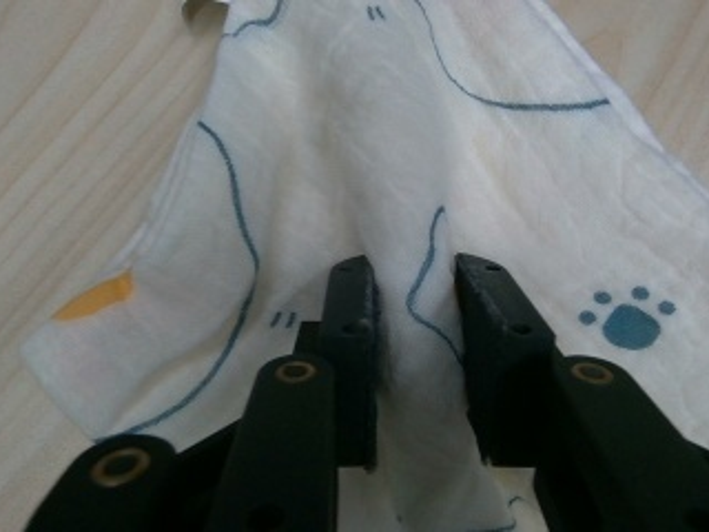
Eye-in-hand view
(1) I'd like to know the distance between the point at [94, 213] and the point at [138, 227]. Use centimeters.
Solution: 1.3
(2) What distance is the point at [499, 34] from the camera at in centimeters?
Solution: 10.5
(3) So how far away from us is the point at [83, 311] in this picture in centimeters?
Solution: 11.0
(4) What's the length of the vector from the point at [541, 278] to the point at [663, 136] in centimeters?
Solution: 5.9
